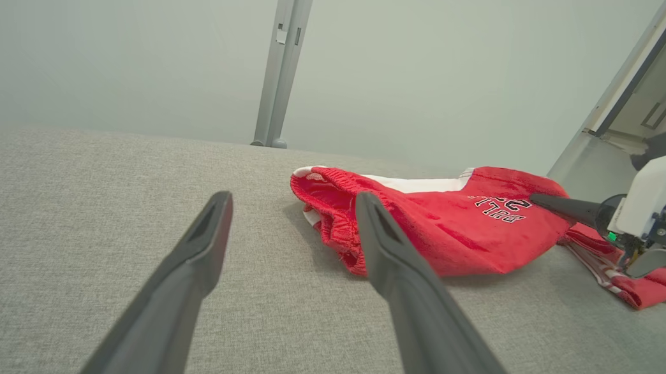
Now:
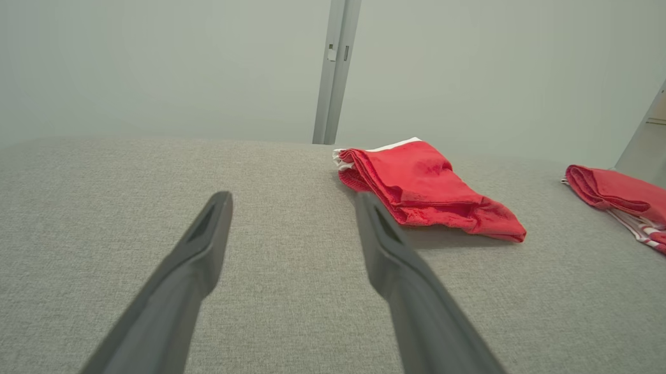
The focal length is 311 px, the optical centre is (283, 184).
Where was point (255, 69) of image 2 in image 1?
[188, 44]
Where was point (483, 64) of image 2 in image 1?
[440, 64]
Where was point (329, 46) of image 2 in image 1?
[278, 25]
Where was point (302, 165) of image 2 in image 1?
[233, 183]
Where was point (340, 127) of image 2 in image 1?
[287, 120]
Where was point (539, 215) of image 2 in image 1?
hidden
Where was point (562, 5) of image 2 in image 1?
[522, 10]
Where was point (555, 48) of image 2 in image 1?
[509, 54]
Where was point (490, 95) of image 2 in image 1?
[443, 98]
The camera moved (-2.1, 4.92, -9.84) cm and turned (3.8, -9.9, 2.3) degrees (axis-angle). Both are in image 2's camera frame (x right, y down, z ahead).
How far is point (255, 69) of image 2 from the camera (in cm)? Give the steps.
Same point in image 1: (188, 44)
Lens distortion: small
Without the rotation = (188, 44) rotated by (-3.8, 9.9, -2.3) degrees = (241, 75)
Parallax in x = 241 − 255 = -14 px
Pixels from centre = 241 − 283 = -42 px
Depth = (focal length × move right − pixels from centre × move ahead) / parallax = (311 × (-2.1) − (-42) × (-9.84)) / (-14) = (-653.1 − 413.28) / (-14) = -1066.38 / (-14) = 76.2 cm
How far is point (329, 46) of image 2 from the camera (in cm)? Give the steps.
Same point in image 1: (278, 25)
Lens distortion: small
Without the rotation = (278, 25) rotated by (-3.8, 9.9, -2.3) degrees = (326, 48)
Parallax in x = 326 − 329 = -3 px, too small to triangulate
Estimated depth ≈ 75.3 cm
